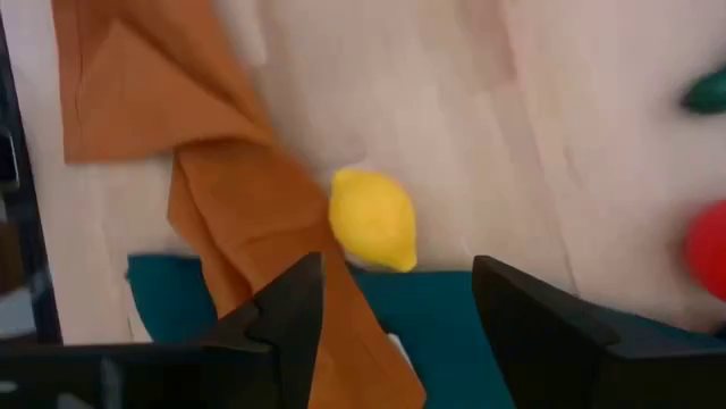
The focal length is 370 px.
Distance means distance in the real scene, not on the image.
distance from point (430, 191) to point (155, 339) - 18.0 centimetres.
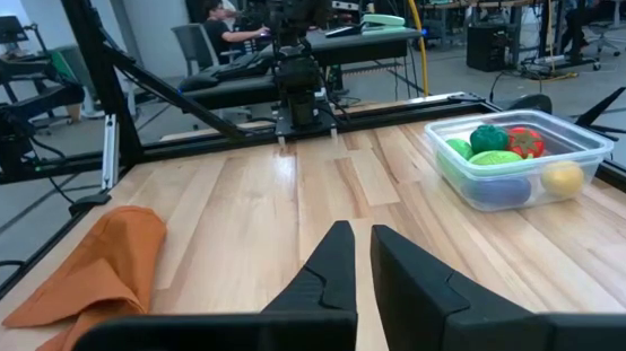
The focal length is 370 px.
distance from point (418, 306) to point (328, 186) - 48.4 centimetres.
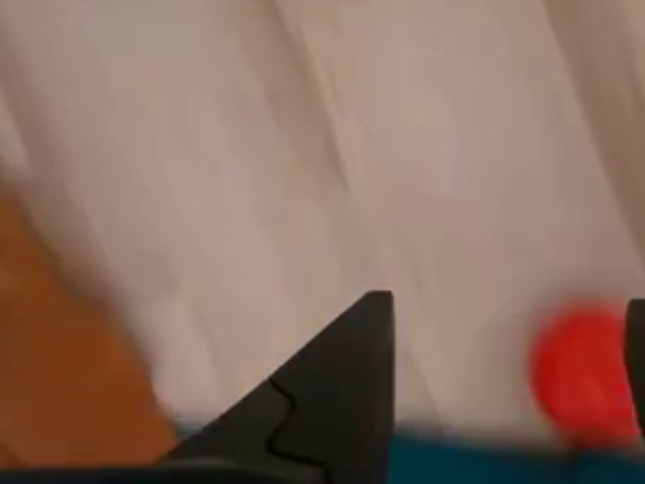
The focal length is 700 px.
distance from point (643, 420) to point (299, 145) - 24.9 centimetres.
